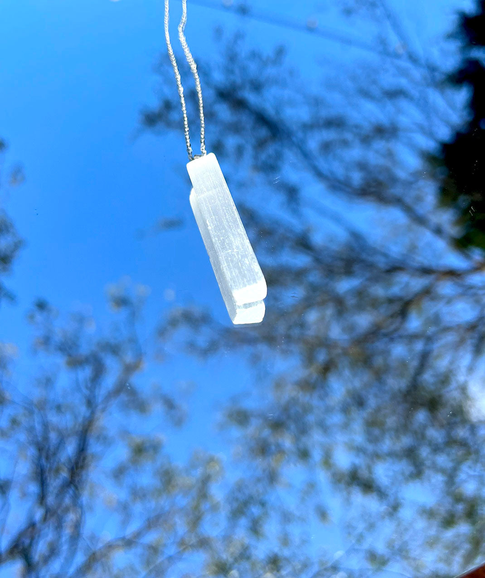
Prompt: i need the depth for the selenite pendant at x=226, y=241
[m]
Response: 0.160 m

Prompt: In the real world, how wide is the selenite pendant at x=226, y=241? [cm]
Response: 1.0 cm

